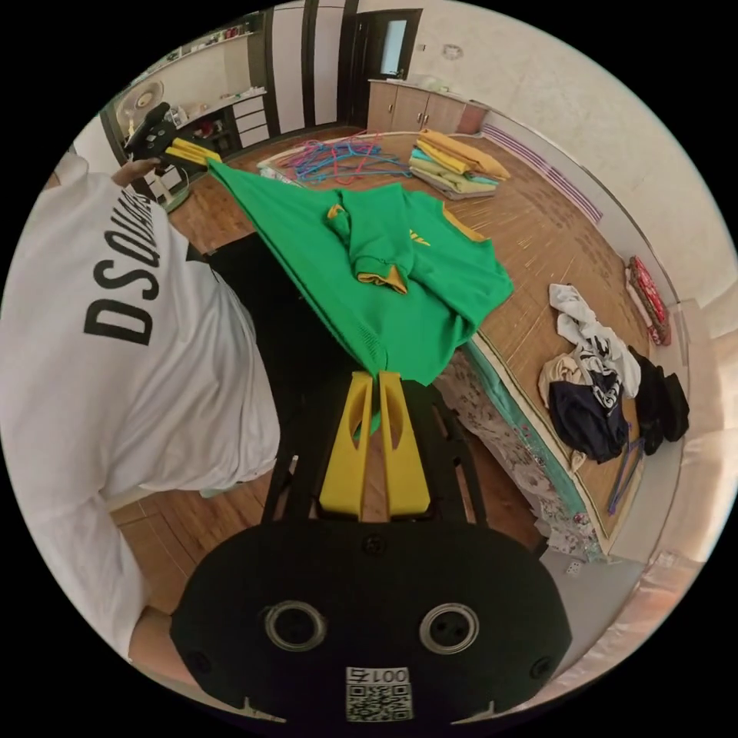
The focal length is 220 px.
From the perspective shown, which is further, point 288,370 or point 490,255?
point 490,255

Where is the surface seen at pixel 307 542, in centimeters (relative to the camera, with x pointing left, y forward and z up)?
(1.6, 4.4, -4.2)

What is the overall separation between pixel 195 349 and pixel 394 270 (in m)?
0.37

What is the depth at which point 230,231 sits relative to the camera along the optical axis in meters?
1.08

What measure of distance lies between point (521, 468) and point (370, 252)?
747 millimetres

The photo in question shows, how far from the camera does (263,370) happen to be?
254 millimetres

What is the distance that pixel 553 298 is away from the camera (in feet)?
1.63

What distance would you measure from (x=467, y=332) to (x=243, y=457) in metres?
0.46

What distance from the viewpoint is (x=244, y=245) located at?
0.33 meters

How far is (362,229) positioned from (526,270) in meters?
0.52

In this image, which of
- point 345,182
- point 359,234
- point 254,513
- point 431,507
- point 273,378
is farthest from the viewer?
point 254,513

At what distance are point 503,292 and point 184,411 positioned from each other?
0.62 m

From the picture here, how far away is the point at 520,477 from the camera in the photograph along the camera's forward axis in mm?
583

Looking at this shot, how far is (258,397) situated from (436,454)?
0.786ft

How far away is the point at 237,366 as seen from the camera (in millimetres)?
222

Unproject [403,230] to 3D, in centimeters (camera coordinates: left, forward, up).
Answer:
(-7.4, 43.4, 33.6)

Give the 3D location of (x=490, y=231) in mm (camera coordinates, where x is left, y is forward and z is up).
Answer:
(-391, 552, 468)

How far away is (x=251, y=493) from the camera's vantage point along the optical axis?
2.592 feet

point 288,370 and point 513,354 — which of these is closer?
point 288,370

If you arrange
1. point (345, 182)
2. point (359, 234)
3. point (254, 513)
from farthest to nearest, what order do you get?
1. point (254, 513)
2. point (345, 182)
3. point (359, 234)

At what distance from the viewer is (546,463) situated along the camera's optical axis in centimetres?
43.3

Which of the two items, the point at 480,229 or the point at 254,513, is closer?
the point at 480,229

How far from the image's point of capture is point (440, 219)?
0.51m
